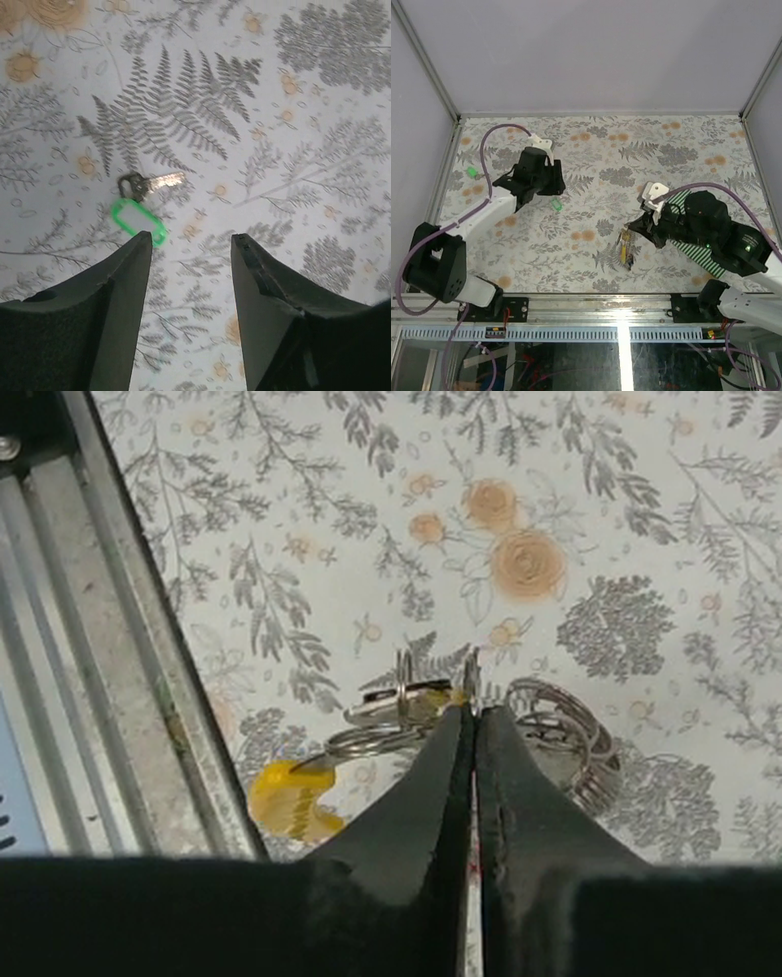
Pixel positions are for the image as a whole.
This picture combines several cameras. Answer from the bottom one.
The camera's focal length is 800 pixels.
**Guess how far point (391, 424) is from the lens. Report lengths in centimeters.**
44.8

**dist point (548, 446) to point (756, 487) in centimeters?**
12.0

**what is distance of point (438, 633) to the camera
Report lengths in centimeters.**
41.9

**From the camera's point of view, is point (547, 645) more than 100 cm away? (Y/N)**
N

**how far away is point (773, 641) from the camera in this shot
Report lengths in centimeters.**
40.2

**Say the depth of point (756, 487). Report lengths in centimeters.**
42.2

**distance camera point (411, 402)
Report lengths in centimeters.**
45.1

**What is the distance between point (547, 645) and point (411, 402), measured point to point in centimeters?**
16.4

